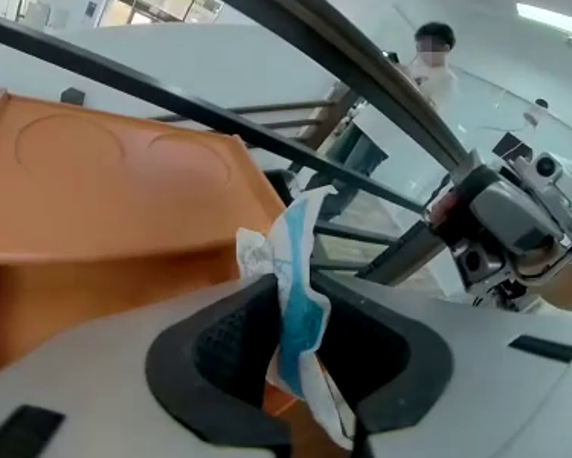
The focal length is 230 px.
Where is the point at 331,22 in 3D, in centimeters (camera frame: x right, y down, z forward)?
(5.8, -25.1, 20.7)

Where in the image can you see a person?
[433, 58]

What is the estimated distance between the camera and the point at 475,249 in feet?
0.483

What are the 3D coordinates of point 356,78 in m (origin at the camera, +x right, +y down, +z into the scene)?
(0.111, -0.228, 0.296)

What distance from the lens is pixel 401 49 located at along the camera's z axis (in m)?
2.865

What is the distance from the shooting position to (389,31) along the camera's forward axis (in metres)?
2.587

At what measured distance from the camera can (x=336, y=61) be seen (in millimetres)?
266

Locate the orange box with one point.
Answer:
[80,211]

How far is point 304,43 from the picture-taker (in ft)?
0.772

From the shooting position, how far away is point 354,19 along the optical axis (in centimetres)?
243.0

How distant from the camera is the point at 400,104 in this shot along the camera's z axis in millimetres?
355

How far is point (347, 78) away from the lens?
0.971 feet
